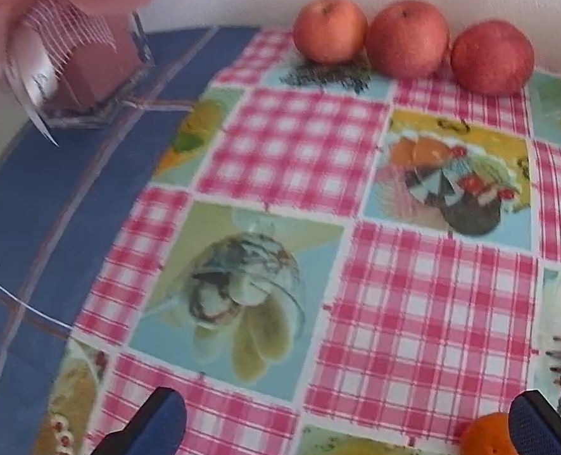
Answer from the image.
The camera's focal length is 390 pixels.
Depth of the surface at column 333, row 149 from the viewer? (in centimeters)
28.0 centimeters
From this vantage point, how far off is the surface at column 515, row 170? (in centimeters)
24.6 centimeters
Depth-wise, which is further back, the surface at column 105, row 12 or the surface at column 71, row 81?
the surface at column 71, row 81
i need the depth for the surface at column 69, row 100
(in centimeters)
35.3 centimeters
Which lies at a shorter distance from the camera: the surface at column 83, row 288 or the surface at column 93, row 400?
the surface at column 93, row 400
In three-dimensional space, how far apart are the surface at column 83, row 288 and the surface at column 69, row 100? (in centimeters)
21.4 centimeters
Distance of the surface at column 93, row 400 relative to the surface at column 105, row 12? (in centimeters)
25.4 centimeters
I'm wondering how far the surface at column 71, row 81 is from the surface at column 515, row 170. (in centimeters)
40.4 centimeters
